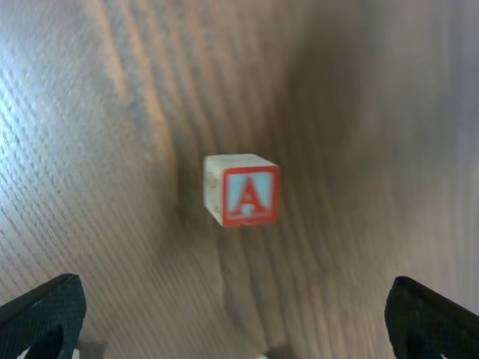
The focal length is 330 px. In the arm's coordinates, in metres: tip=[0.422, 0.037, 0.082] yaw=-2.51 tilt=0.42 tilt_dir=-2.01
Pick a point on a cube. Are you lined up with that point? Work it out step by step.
Cube: at (242, 176)
Where the gripper would land: (167, 197)
Gap right in the image ≈ 0.031 m
Gap up in the image ≈ 0.017 m
Image right, in the arm's axes = (cos(yaw), sin(yaw)) = (cos(-2.51), sin(-2.51)) = (-0.807, -0.590)
Image up, in the arm's axes = (-sin(yaw), cos(yaw)) = (0.590, -0.807)
Move = gap right * image right + gap up * image up = 0.031 * (-0.807, -0.590) + 0.017 * (0.590, -0.807) = (-0.015, -0.032) m
Goal = tip + move = (0.422, 0.037) + (-0.015, -0.032) = (0.407, 0.005) m
Length of the move = sqrt((-0.015)^2 + (-0.032)^2) = 0.035 m
Lined up (within 0.02 m)? 0.035 >= 0.02, so no
